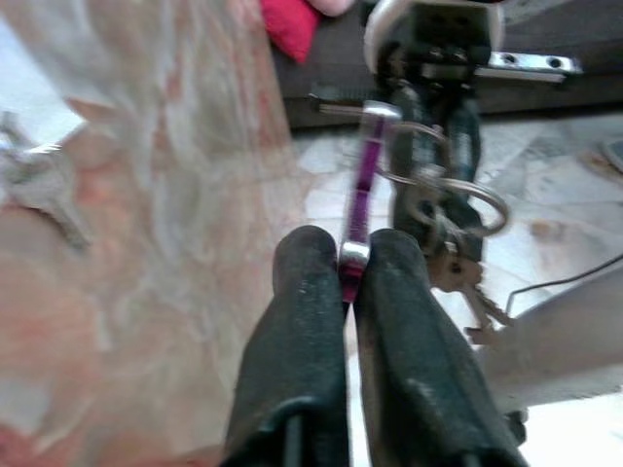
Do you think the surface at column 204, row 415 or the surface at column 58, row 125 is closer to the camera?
The surface at column 58, row 125.
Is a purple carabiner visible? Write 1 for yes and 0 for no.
1
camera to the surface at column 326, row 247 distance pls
91 millimeters.
